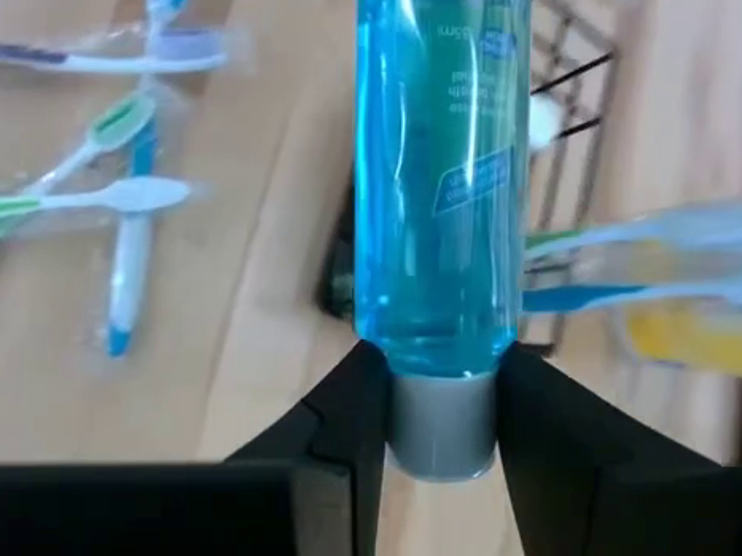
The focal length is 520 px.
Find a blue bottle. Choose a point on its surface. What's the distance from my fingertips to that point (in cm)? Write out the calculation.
Where the fingertips would meet: pixel (439, 359), depth ~ 10.9 cm
Blue bottle: pixel (445, 35), depth ~ 8.4 cm
Forward = object depth - fingertip depth = 8.4 - 10.9 = -2.5 cm
Right of the fingertips ~ -0.2 cm
Down from the fingertips ~ -5.7 cm
Distance = sqrt(forward**2 + right**2 + down**2) = sqrt((-2.5)**2 + (-0.2)**2 + (-5.7)**2) = 6.2 cm
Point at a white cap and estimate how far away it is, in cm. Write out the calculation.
Position in the image: (441, 407)
Edge pixels: (441, 378), (441, 480)
Span in pixels = 480 - 378 = 102 px
True span ~ 1.9 cm
Distance from the camera = focal length * true span / span in pixels = 520 * 1.9 / 102 = 9.7 cm
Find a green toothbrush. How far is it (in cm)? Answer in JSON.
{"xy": [123, 120], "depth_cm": 22.8}
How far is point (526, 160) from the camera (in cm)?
9.7
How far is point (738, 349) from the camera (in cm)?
30.4
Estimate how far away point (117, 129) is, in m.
0.226
